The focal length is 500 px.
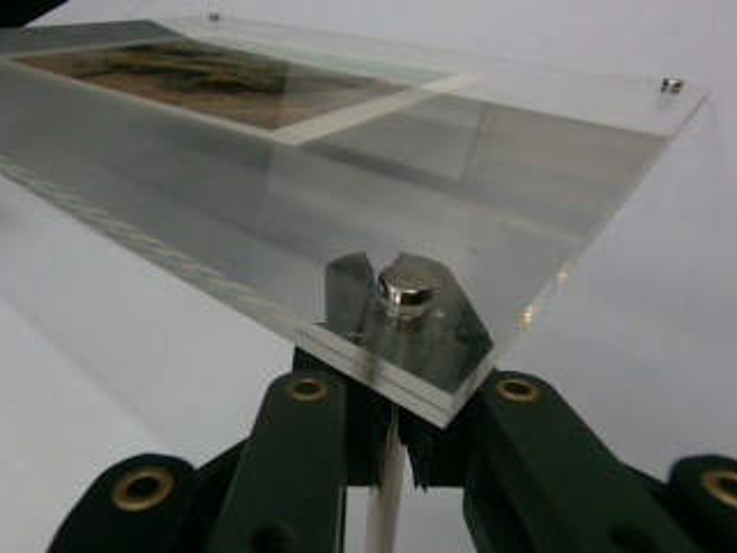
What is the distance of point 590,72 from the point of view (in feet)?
0.854

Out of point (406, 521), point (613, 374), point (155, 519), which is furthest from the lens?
point (613, 374)

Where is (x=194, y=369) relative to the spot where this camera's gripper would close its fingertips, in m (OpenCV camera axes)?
(-0.065, 0.025, 0.066)

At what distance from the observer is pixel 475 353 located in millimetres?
77

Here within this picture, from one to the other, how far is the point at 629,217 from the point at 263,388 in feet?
0.490

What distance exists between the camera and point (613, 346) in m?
0.162

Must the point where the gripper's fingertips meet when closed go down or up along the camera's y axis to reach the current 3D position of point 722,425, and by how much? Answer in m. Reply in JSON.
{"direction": "down", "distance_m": 0.032}

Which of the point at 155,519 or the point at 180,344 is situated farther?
the point at 180,344

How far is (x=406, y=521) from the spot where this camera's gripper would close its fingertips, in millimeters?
60

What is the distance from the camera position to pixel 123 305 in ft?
0.670

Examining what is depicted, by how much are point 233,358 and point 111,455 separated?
0.167 feet

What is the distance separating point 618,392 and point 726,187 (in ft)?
0.332

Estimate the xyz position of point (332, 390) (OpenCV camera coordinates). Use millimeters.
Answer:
(-5, 17, 74)

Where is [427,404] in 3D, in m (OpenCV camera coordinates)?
(0.008, 0.018, 0.070)

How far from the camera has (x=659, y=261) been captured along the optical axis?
18.0 cm

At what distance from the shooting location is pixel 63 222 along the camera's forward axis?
0.248m

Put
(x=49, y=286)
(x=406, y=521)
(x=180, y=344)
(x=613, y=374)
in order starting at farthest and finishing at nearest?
(x=49, y=286) → (x=180, y=344) → (x=613, y=374) → (x=406, y=521)

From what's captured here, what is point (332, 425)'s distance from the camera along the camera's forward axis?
65mm

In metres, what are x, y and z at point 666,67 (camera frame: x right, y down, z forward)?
(0.144, -0.101, 0.251)

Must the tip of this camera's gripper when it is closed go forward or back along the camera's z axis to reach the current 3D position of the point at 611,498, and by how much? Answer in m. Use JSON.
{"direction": "back", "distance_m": 0.060}

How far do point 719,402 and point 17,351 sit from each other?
0.817 ft

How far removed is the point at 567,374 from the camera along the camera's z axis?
0.158m

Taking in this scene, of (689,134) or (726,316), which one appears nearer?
(726,316)

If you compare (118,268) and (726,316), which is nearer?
(726,316)

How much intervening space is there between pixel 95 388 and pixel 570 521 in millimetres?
178

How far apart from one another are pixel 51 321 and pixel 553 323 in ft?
0.656

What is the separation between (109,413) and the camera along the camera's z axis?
17.1 centimetres
